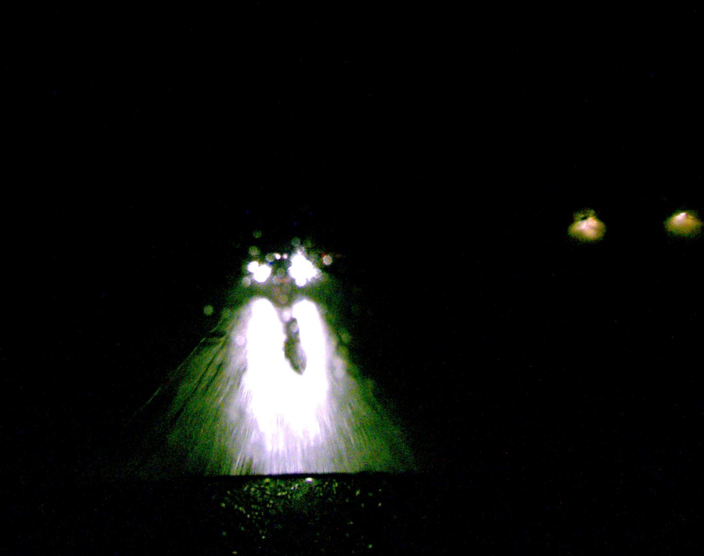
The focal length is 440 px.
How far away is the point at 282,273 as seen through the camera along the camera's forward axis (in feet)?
54.9

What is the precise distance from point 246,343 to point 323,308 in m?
4.69

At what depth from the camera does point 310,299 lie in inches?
578

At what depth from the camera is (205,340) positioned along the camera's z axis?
8.32m

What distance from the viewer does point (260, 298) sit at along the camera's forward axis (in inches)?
602

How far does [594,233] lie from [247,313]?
75.9 meters

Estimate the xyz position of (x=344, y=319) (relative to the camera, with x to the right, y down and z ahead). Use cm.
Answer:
(-22, 99, 1056)

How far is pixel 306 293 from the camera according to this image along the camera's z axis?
17.0 m

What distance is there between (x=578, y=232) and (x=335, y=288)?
67385 mm

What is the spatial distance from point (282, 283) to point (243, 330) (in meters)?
6.38

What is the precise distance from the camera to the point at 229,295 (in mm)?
16210

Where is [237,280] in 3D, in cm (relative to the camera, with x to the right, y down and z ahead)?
(-653, 16, 2439)

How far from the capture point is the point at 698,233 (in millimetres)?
77634

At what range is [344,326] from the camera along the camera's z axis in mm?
9733

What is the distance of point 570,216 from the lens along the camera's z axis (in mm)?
74806

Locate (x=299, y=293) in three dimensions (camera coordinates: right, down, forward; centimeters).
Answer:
(-206, 61, 1687)

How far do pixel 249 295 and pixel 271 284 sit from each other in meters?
1.27

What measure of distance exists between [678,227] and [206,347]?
87805 millimetres
